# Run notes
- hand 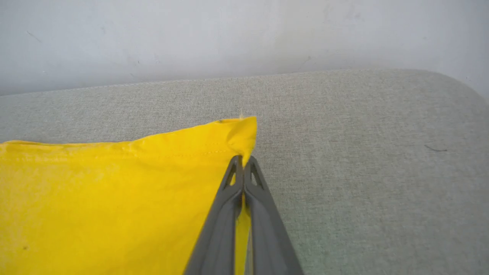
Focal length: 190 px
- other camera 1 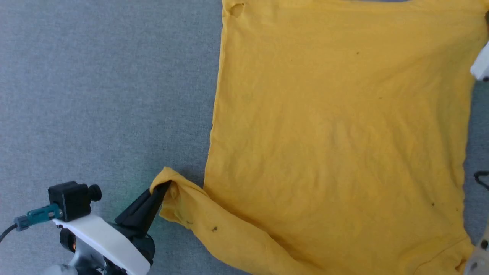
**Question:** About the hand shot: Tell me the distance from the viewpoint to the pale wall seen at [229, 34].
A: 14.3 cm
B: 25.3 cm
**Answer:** B: 25.3 cm

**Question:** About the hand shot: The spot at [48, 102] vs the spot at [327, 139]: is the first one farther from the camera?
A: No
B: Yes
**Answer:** B: Yes

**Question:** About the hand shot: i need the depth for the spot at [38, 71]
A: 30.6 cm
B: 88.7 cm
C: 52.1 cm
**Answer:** A: 30.6 cm

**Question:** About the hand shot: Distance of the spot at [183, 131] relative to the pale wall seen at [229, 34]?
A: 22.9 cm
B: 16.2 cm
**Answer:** B: 16.2 cm

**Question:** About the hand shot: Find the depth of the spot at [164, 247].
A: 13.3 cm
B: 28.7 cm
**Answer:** A: 13.3 cm

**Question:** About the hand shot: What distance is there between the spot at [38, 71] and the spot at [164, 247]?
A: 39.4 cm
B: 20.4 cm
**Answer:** A: 39.4 cm

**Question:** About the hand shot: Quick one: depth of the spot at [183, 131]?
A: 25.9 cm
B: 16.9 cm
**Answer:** B: 16.9 cm

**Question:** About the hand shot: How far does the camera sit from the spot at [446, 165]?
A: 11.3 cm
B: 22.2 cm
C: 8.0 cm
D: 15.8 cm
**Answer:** D: 15.8 cm

